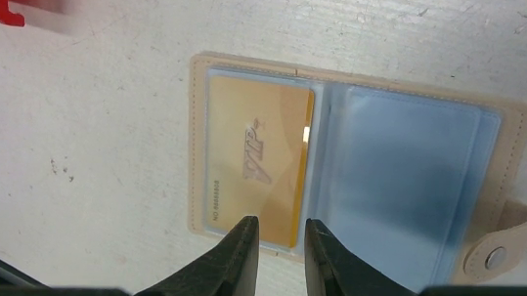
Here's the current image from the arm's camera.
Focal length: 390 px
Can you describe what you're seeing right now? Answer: I see a clear two-part plastic case with a tan rectangular item in its left half, lying on a pale speckled surface, with my black gripper fingers in front of it and part of something red in the top left corner.
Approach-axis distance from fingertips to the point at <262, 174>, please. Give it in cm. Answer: Approximately 5.1 centimetres.
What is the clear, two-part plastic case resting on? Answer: A pale speckled surface
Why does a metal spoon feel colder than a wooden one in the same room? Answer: Metal conducts heat away from your hand faster than wood does.
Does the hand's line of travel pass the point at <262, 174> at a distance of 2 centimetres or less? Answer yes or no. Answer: No.
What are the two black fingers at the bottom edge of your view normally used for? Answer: Gripping and picking things up
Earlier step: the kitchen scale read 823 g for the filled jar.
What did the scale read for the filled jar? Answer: The scale read 823 g for the filled jar.
